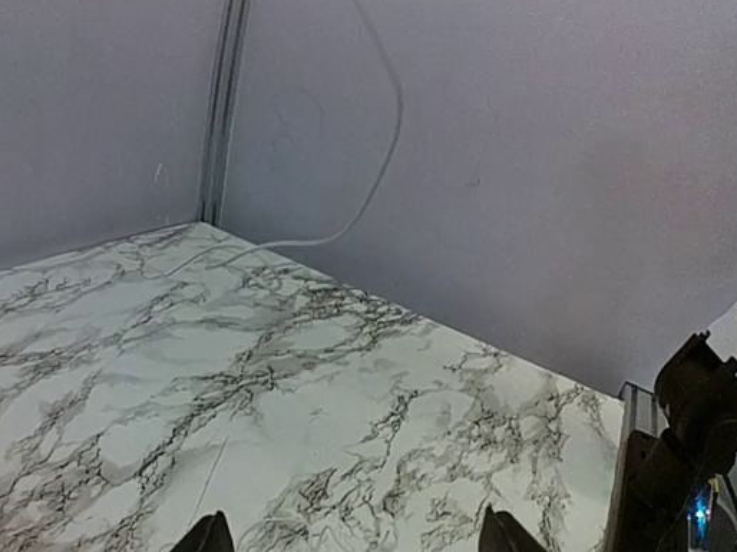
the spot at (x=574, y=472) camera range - 0.382 metres
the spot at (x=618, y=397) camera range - 0.559 metres
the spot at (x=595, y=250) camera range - 0.548 metres
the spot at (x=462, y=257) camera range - 0.638 metres
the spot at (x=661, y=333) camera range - 0.525 metres
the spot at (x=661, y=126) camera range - 0.473 metres
